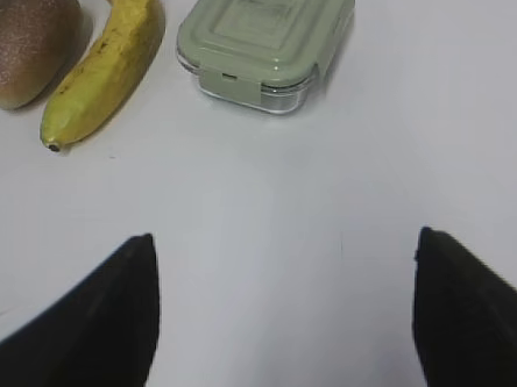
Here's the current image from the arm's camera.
**Question:** If the frame stays fixed, which way must the picture move to put the banana in the centre, left or right?
**Answer:** Right

**Question:** To keep clear of the banana, should the operator jog the gripper to the right or left, as seen in the camera image?
**Answer:** Right

